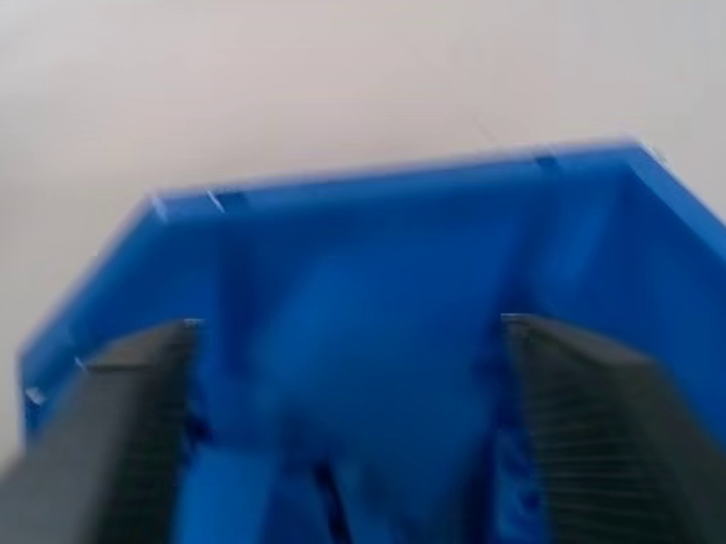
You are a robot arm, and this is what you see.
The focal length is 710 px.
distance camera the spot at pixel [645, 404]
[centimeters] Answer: It's roughly 7 cm from the lens.
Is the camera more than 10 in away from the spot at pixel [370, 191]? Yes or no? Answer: no
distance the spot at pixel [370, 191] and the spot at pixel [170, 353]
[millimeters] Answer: Best guess: 109 mm.
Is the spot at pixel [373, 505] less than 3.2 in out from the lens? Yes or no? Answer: no
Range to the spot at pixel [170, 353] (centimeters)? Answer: Approximately 9 cm.
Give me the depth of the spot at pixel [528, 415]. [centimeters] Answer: About 10 cm from the camera.
